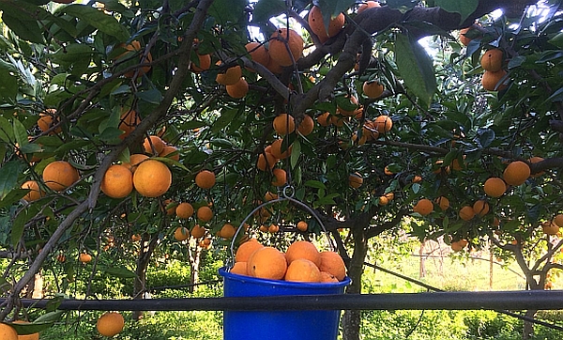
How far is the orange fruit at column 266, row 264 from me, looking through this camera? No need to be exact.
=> ~133 centimeters
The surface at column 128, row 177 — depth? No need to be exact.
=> ~134 centimeters
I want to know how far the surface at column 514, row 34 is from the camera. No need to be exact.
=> ~190 centimeters
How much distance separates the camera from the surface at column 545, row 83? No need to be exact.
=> ~187 centimeters
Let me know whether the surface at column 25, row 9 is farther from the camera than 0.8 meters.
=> yep
